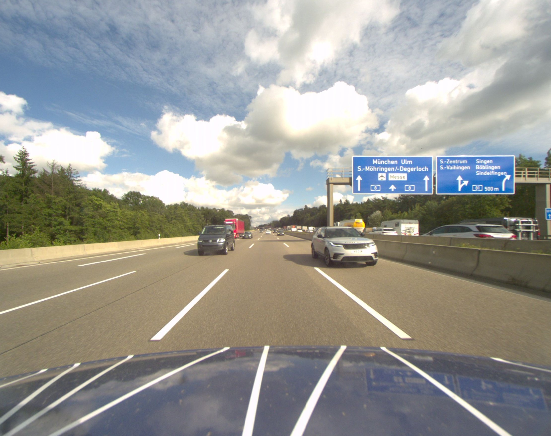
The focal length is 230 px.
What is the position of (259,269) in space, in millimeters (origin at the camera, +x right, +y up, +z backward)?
(-699, -2194, -9394)

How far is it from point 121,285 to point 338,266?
8260 millimetres

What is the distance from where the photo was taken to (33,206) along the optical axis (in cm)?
3852

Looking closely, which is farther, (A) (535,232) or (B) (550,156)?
(B) (550,156)

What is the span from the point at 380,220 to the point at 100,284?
243 ft

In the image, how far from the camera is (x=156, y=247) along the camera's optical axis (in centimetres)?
2386

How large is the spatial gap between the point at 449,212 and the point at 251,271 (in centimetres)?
5267

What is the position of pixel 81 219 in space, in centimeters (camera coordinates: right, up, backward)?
(-4267, -38, -4826)

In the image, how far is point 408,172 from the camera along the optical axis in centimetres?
2611

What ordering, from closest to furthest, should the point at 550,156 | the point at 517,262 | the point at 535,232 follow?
the point at 517,262 → the point at 535,232 → the point at 550,156

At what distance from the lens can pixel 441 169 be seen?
26264 millimetres

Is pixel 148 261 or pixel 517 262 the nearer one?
pixel 517 262

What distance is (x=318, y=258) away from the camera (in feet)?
37.3

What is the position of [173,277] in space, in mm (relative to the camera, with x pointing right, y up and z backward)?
(-3847, -2231, -8273)

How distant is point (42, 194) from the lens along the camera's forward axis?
45.1m

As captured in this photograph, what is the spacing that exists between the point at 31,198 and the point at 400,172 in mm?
62184

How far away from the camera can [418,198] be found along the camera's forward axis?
81787 mm

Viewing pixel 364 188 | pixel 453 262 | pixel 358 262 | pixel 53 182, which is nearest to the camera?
pixel 453 262

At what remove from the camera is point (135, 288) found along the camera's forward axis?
669 cm

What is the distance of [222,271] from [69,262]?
10.9 metres

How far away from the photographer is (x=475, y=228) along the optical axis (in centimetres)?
1049

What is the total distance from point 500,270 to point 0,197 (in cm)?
6043

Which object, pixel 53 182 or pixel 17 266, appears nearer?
pixel 17 266
